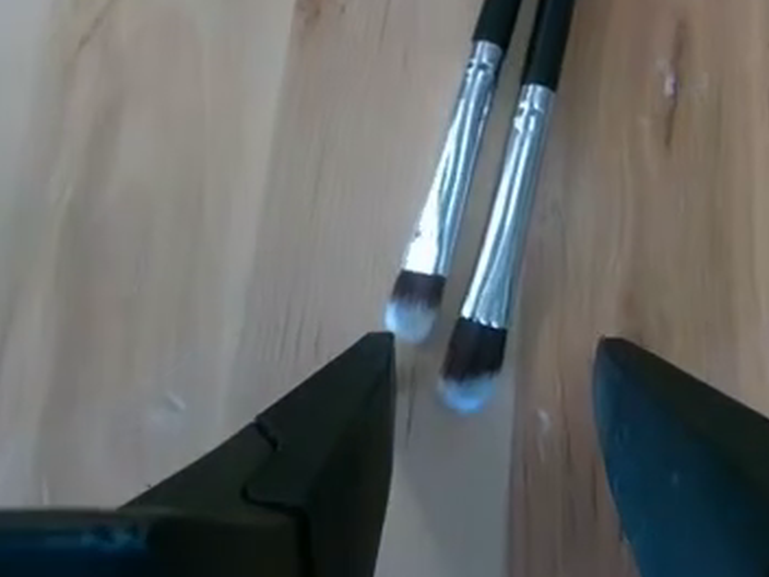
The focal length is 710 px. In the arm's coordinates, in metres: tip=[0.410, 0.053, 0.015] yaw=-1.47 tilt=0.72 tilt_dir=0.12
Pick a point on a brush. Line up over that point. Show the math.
Brush: at (470, 370)
Where the gripper would land: (499, 380)
Gap right in the picture ≈ -0.005 m
Gap up in the picture ≈ 0.001 m
Picture right, in the arm's axes = (cos(yaw), sin(yaw)) = (cos(-1.47), sin(-1.47)) = (0.101, -0.995)
Picture up, in the arm's axes = (-sin(yaw), cos(yaw)) = (0.995, 0.101)
Move = gap right * picture right + gap up * picture up = -0.005 * (0.101, -0.995) + 0.001 * (0.995, 0.101) = (0.000, 0.005) m
Goal = tip + move = (0.410, 0.053) + (0.000, 0.005) = (0.410, 0.058) m
Distance to move = sqrt(0.000^2 + 0.005^2) = 0.005 m
Lined up to begin with (within 0.02 m)? 0.005 < 0.02, so yes
